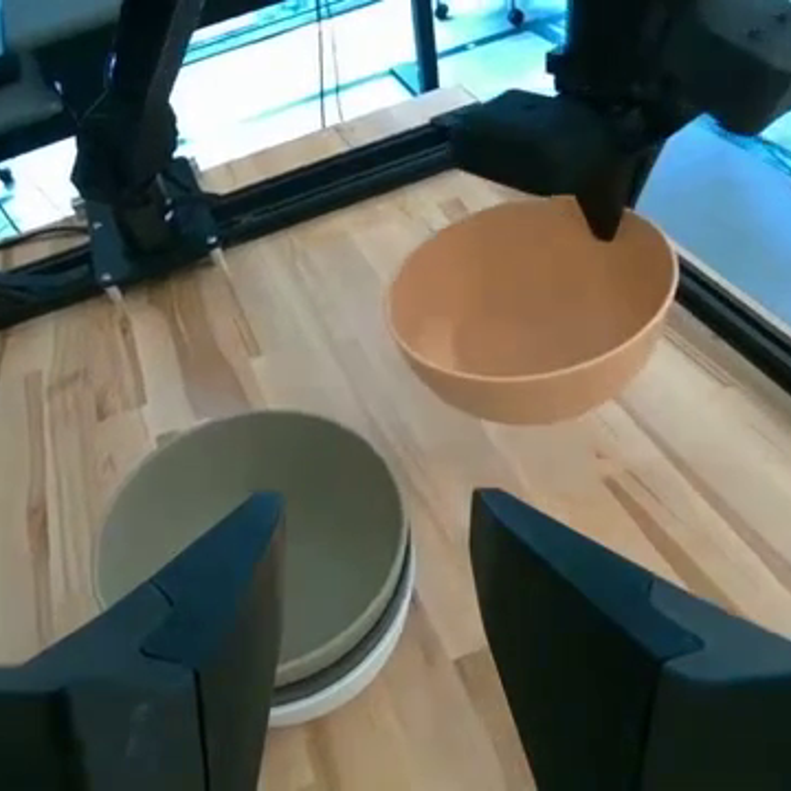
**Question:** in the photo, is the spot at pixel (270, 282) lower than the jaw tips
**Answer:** no

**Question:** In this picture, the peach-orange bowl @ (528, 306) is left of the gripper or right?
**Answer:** right

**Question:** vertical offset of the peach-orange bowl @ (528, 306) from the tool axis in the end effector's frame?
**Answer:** down 42 millimeters

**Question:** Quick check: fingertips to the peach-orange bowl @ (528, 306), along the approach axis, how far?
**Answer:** 317 millimeters

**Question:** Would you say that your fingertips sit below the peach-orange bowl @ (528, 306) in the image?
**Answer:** yes

